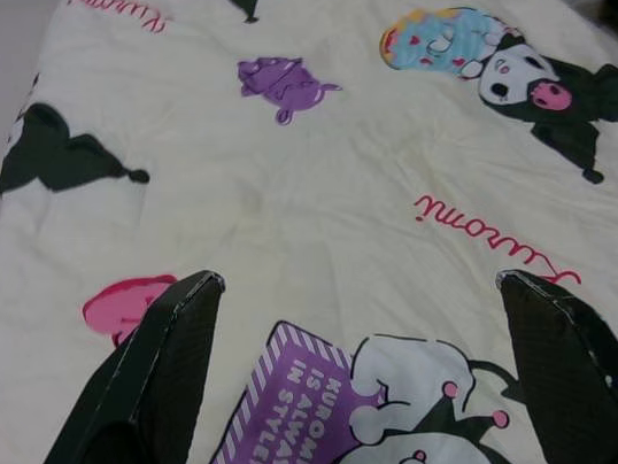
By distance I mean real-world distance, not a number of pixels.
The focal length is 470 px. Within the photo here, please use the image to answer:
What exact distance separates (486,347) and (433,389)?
0.053m

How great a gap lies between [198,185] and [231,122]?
0.089 metres

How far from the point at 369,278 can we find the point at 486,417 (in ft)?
0.418

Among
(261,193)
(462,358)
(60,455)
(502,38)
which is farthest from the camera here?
(502,38)

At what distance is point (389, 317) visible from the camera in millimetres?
345

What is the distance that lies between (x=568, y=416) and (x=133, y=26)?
624 mm

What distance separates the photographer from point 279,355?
32.6 centimetres

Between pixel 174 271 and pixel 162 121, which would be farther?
pixel 162 121

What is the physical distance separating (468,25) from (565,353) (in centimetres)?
56.1

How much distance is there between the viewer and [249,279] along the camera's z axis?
1.199 ft

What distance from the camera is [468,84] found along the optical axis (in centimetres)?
49.9

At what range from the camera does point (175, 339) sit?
0.082m

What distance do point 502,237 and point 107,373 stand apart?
37.1 cm

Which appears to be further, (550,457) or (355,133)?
(355,133)

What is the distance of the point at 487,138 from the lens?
1.491 feet

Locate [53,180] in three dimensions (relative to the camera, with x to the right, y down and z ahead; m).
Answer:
(-0.226, -0.045, 0.423)

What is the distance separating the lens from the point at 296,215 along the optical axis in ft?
1.331

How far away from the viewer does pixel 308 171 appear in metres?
0.439

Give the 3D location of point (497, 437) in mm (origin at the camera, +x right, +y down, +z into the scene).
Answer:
(124, 135, 300)

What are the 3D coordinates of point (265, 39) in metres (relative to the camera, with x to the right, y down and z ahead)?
(-0.052, -0.232, 0.569)

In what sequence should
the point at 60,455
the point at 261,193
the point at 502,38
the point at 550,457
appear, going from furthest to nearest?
the point at 502,38 > the point at 261,193 > the point at 550,457 > the point at 60,455

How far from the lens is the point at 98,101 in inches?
19.29

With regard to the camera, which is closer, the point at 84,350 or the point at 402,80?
the point at 84,350
